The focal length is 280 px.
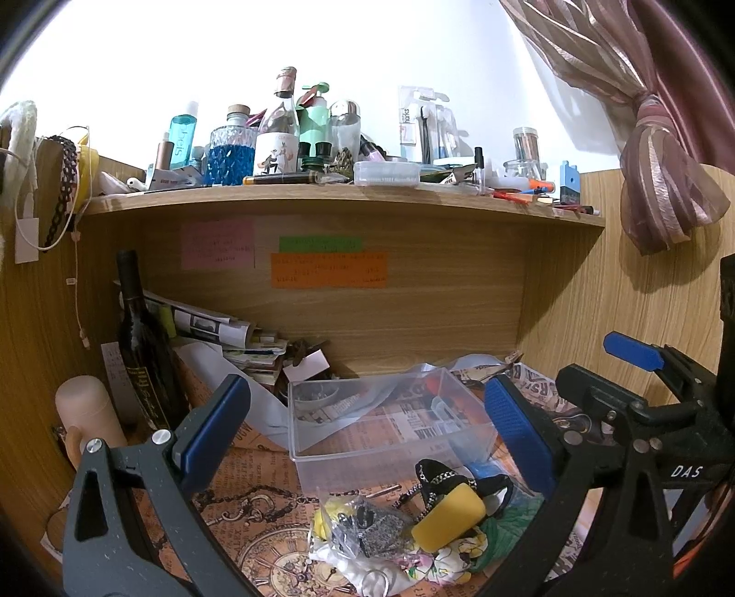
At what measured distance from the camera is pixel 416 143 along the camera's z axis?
0.42 metres

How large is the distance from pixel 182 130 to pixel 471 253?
55.0 centimetres

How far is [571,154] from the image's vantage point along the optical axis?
0.41 m

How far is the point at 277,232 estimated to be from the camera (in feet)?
1.50

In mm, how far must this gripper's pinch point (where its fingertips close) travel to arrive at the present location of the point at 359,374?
424

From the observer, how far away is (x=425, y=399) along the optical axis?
0.47m

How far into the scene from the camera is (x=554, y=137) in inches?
17.30

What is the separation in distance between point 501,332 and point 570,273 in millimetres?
214

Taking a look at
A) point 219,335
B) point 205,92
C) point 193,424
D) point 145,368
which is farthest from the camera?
point 205,92

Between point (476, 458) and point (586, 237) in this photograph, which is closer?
point (476, 458)

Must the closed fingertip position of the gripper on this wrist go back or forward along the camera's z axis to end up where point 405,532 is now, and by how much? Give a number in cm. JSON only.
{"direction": "forward", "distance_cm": 4.9}

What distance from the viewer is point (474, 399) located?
0.36 meters

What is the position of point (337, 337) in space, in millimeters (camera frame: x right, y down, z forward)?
(-54, 75, 516)

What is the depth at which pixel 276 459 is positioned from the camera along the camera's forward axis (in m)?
0.32

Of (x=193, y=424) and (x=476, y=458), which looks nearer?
(x=193, y=424)

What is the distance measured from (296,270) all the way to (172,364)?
0.26 meters

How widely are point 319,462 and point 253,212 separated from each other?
1.144 feet

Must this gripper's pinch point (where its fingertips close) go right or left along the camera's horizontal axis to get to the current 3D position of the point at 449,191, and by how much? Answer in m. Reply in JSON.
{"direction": "right", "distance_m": 0.087}

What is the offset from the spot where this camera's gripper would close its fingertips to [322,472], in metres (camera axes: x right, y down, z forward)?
(-0.047, 0.151, 0.125)

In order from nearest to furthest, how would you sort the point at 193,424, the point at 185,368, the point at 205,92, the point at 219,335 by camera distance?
the point at 193,424 < the point at 185,368 < the point at 219,335 < the point at 205,92

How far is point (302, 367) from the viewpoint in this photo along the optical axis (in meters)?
0.44

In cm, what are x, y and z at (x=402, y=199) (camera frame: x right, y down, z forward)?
(3.5, -9.7, 26.8)

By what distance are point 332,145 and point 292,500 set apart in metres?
0.45

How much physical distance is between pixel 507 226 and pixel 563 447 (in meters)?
0.56

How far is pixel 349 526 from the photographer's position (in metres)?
0.17

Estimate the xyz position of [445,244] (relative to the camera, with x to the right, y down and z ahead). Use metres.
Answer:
(0.148, -0.100, 0.513)

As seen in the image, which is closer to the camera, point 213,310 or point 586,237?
point 586,237
